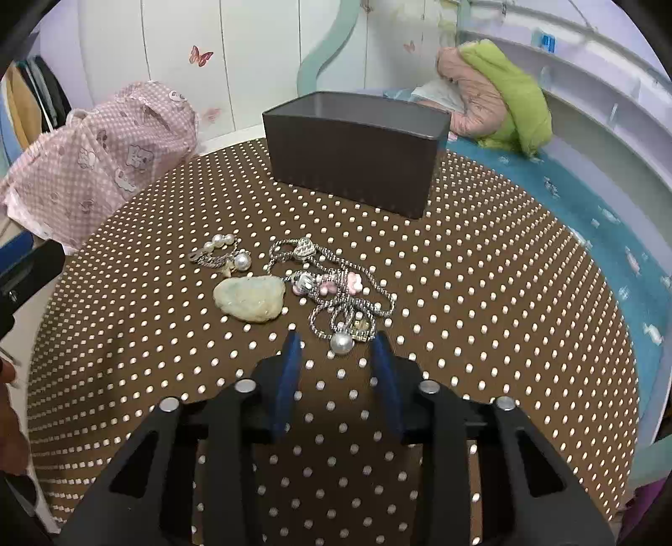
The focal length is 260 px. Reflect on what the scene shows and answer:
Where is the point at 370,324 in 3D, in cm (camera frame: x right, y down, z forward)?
(1.8, 2.7, 13.6)

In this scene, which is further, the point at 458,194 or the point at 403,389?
the point at 458,194

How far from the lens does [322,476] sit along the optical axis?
8.8cm

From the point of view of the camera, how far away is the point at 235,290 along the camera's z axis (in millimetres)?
142

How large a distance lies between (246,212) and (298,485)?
19.5 cm

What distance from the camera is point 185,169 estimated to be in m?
0.267

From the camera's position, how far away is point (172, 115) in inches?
29.45

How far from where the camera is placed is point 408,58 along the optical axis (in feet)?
3.837

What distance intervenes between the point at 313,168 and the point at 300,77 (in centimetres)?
133.2

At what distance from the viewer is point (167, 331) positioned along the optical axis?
0.437 feet

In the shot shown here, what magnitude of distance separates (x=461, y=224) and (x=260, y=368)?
0.589ft

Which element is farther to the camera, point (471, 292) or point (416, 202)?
point (416, 202)

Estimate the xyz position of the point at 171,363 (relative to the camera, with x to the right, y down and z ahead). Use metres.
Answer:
(-0.094, 0.051, 0.121)

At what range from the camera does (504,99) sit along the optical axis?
2.499 feet

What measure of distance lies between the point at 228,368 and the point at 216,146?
1274 millimetres

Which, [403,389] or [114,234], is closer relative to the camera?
[403,389]

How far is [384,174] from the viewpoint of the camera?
17.5cm

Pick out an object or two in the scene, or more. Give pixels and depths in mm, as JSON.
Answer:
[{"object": "pale jade stone", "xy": [250, 299], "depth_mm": 138}, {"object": "pearl", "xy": [342, 343], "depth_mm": 123}, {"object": "open dark grey box", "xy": [353, 147], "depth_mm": 170}, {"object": "brown polka-dot table", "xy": [483, 294], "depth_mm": 146}]
